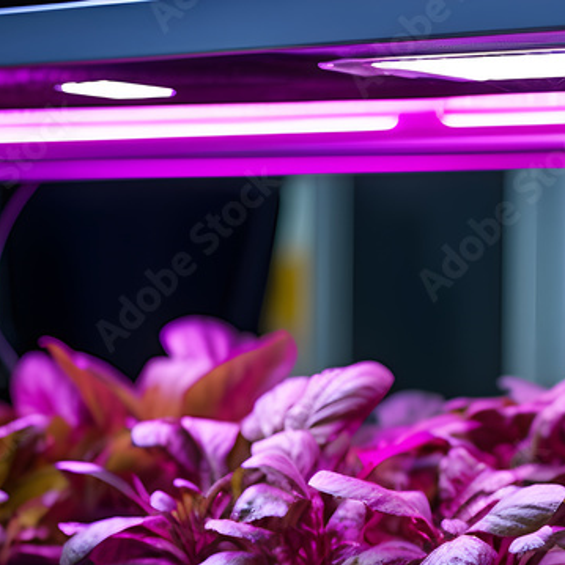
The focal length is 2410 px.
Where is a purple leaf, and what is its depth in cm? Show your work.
Location: (321, 402)
Edge pixels: (243, 425), (394, 380)
Apparent size = √((394 - 243)² + (425 - 380)²) = 158 px
True size ≈ 10.5 cm
Distance = focal length × true size / apparent size = 2410 × 10.5 / 158 = 160.2 cm
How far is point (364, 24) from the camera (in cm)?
141.6
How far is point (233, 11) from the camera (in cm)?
145.8
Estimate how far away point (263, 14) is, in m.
1.449
